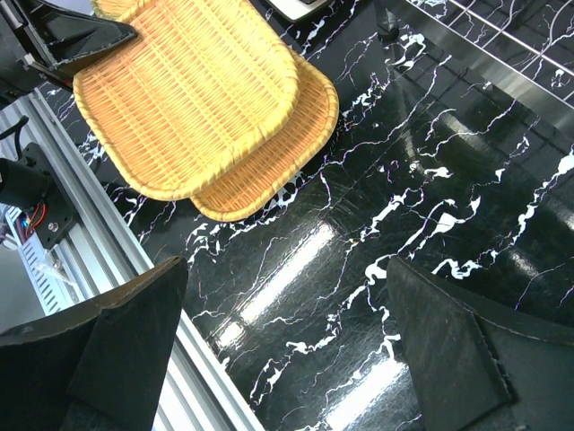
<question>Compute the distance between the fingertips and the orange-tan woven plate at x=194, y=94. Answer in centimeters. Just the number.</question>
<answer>29.6</answer>
